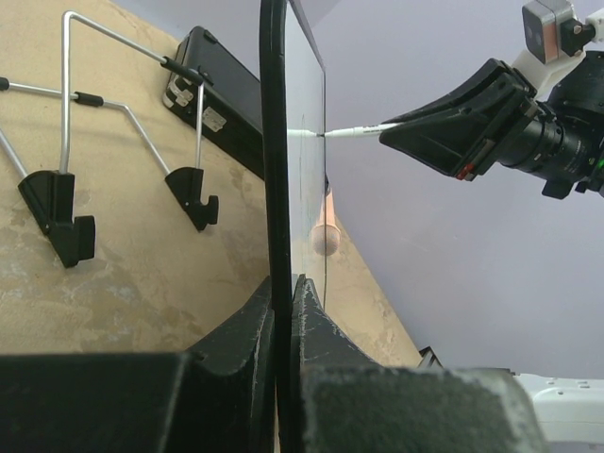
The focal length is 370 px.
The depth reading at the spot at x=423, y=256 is 72cm.
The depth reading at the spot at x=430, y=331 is 72cm.
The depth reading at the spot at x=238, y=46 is 75cm.
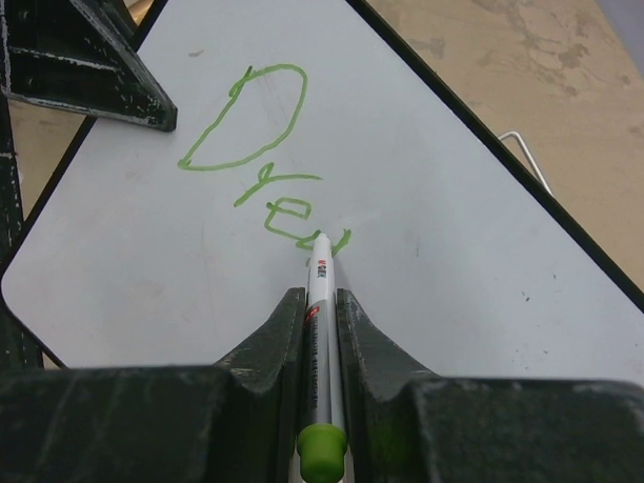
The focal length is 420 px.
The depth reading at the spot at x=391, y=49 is 18cm.
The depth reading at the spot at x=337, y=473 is 8cm.
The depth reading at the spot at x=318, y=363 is 10cm.
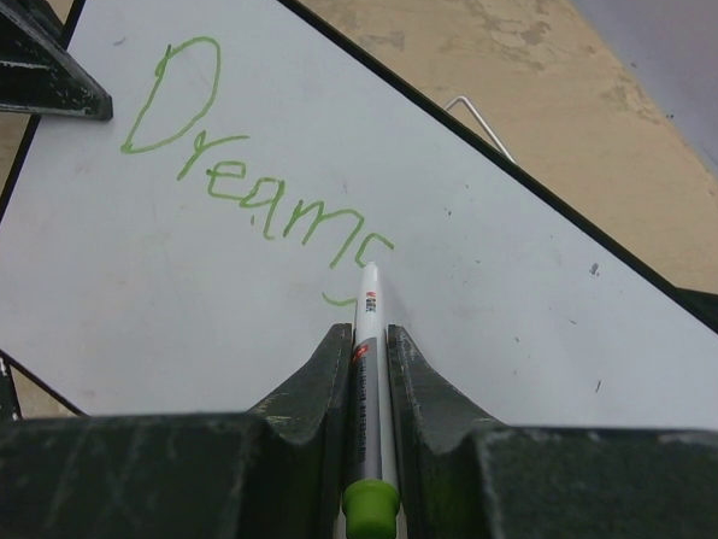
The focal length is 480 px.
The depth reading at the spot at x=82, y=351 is 30cm.
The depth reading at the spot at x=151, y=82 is 25cm.
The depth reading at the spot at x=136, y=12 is 25cm.
